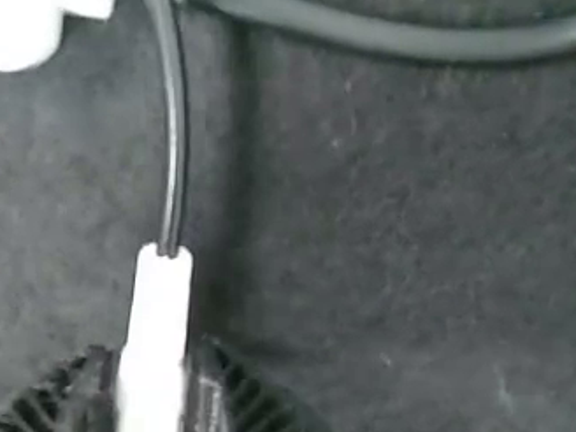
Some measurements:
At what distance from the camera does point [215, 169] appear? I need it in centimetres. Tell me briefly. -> Point [215, 169] has a depth from the camera of 12 centimetres.
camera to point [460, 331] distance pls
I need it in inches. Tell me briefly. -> The depth of point [460, 331] is 5 inches.
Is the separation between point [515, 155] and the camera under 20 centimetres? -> yes
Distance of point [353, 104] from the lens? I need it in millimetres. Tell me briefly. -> Measured from the camera, point [353, 104] is 115 millimetres away.
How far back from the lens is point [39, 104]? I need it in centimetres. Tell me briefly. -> Relative to the camera, point [39, 104] sits at a depth of 12 centimetres.
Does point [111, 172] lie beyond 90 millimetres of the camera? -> yes
